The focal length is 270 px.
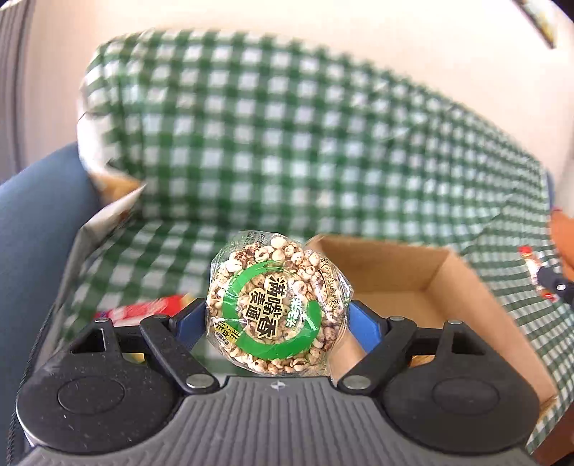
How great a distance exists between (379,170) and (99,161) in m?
0.583

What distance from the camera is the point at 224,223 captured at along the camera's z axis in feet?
1.760

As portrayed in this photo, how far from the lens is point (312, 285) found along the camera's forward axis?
0.444 feet

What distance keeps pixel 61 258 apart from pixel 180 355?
1.124ft

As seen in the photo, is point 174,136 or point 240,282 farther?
point 174,136

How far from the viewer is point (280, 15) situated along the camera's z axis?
0.512m

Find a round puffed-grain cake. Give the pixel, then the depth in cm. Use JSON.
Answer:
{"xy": [274, 305], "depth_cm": 12.9}

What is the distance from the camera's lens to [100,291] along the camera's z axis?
34.0 cm

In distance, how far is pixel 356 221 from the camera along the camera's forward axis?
59.2 cm

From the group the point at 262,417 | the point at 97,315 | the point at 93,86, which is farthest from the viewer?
the point at 93,86

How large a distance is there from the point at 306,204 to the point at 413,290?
27.8 centimetres

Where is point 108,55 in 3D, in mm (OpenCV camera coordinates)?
(-333, -358, 344)

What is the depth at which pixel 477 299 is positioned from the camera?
338mm

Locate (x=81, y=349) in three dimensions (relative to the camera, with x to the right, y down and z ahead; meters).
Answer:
(-0.069, 0.038, 0.068)

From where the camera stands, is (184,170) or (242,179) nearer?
(184,170)

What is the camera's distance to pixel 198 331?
0.117m

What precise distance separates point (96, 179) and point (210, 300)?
1.275ft

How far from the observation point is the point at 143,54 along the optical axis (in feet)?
1.255

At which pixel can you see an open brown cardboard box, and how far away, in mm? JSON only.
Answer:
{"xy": [466, 287], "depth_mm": 365}
